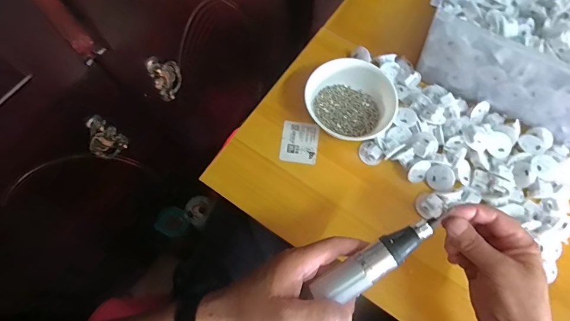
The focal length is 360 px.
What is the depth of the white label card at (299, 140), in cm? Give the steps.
Endpoints: (302, 122), (296, 163)
Physical size ~ 5.8 cm
Apparent size = sqrt((302 - 296)**2 + (163 - 122)**2) = 41 px
Depth = focal length * physical size / apparent size = 360 * 5.8 / 41 = 50.9 cm
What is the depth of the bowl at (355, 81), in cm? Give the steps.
Endpoints: (303, 99), (398, 99)
Physical size ~ 13.1 cm
Apparent size = 398 - 303 = 95 px
Depth = focal length * physical size / apparent size = 360 * 13.1 / 95 = 49.6 cm
